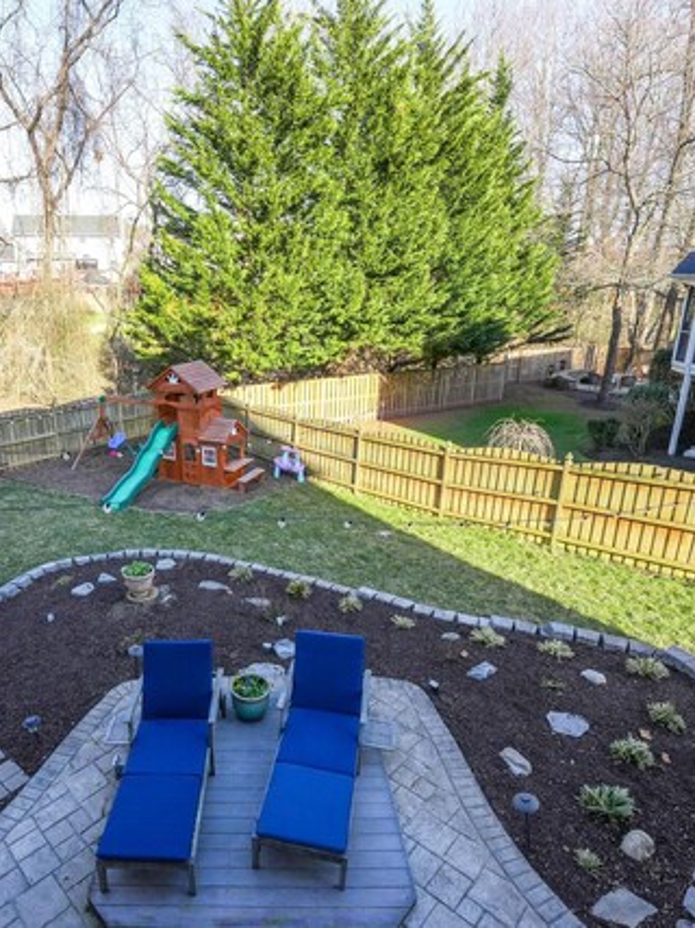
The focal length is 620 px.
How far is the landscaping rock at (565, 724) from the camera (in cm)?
565.6
